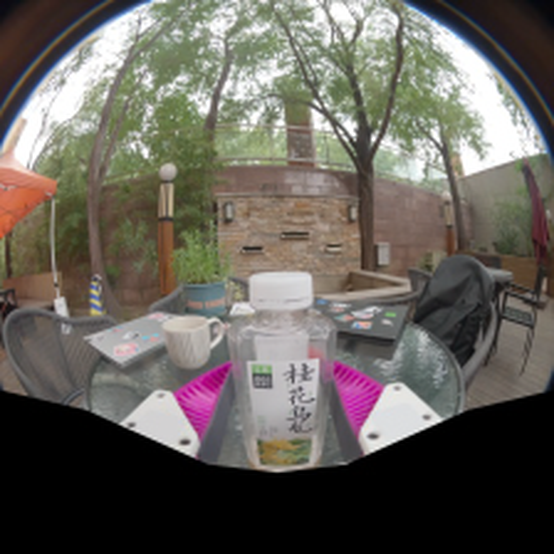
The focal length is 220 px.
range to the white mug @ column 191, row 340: 335 mm
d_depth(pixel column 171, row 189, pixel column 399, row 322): 1908 mm
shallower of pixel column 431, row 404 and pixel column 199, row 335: pixel column 431, row 404
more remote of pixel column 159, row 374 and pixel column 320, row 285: pixel column 320, row 285
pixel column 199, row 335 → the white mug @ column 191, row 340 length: 16 mm
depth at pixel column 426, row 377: 266 mm
